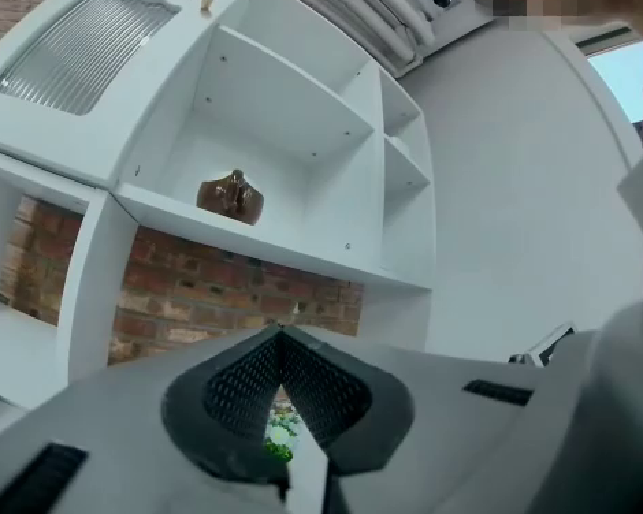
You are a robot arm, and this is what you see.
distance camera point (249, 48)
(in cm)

~23.2 centimeters

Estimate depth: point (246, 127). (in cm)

~44.6 centimeters

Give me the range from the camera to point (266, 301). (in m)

~0.590 meters

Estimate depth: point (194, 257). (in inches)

~17.9 inches

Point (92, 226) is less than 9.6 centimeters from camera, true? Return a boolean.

False

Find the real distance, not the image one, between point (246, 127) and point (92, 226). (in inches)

~17.8 inches

